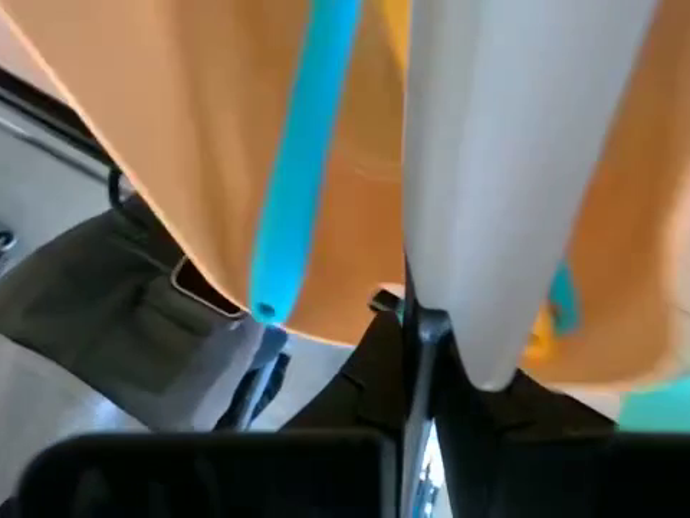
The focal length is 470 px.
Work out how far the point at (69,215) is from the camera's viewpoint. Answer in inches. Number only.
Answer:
91.8
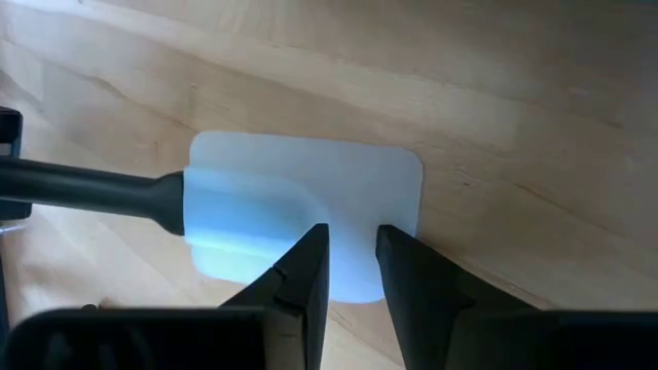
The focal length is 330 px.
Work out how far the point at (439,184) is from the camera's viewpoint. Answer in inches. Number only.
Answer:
3.2
